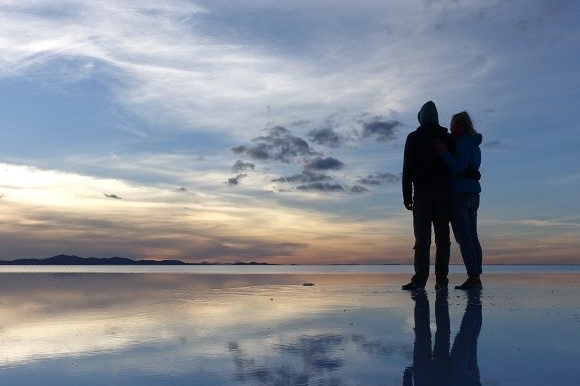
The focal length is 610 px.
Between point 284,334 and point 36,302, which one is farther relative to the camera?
point 36,302

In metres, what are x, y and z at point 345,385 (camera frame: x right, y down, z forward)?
(0.31, 1.11, 3.49)

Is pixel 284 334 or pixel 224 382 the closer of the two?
pixel 224 382

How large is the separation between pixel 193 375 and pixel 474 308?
500cm

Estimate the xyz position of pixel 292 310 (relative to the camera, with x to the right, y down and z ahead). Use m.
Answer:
(0.03, 1.55, 7.93)

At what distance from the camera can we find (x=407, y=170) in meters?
11.3

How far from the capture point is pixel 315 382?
3.56m

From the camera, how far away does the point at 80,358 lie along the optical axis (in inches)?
171

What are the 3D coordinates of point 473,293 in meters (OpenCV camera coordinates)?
(2.99, 1.69, 10.30)

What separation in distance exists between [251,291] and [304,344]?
23.0 feet

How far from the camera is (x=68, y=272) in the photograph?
33079 millimetres

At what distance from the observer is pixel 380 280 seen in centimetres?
1775

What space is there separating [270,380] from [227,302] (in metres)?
5.59

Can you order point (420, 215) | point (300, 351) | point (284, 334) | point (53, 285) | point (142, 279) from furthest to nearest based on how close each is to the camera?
point (142, 279)
point (53, 285)
point (420, 215)
point (284, 334)
point (300, 351)

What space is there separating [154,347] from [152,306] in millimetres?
3796

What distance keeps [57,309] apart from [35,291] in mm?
4955

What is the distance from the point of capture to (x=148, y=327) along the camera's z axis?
6098 mm

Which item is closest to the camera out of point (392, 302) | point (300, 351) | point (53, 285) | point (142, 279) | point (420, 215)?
point (300, 351)

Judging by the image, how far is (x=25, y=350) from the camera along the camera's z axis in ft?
15.6

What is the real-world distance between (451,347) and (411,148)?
264 inches

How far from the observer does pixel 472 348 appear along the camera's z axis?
479 centimetres

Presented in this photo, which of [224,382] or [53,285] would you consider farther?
[53,285]

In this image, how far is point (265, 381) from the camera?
11.8ft
